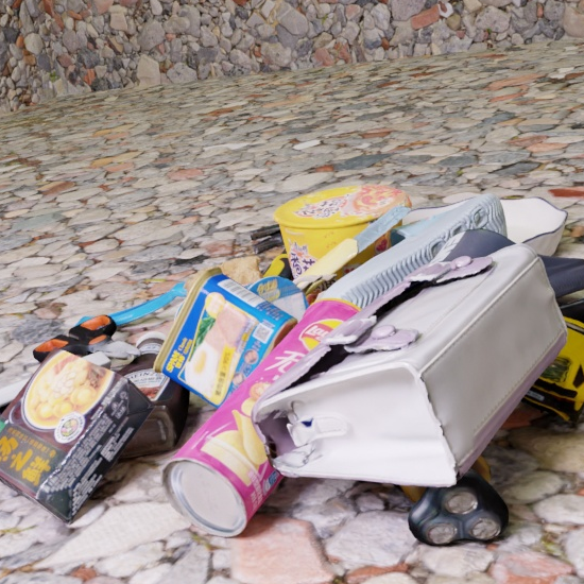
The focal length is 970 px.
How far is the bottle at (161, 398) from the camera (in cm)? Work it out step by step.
Edges: (153, 332), (155, 454)
Actual size across the view ≈ 11.0 cm
Size in pixels = √((155 - 153)² + (454 - 332)²) = 122 px
Depth = focal length × actual size / size in pixels = 970 × 11.0 / 122 = 87.5 cm
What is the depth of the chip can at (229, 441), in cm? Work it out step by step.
Edges: (356, 307), (188, 519)
Actual size across the view ≈ 20.0 cm
Size in pixels = √((356 - 188)² + (519 - 307)²) = 270 px
Depth = focal length × actual size / size in pixels = 970 × 20.0 / 270 = 71.9 cm
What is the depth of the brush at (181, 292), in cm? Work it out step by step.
Edges: (110, 317), (281, 260)
Actual size across the view ≈ 19.5 cm
Size in pixels = √((281 - 110)² + (317 - 260)²) = 180 px
Depth = focal length × actual size / size in pixels = 970 × 19.5 / 180 = 105.1 cm
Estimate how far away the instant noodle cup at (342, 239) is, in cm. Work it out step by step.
Edges: (284, 245), (410, 206)
Actual size across the view ≈ 13.9 cm
Size in pixels = √((410 - 284)² + (245 - 206)²) = 132 px
Depth = focal length × actual size / size in pixels = 970 × 13.9 / 132 = 102.1 cm
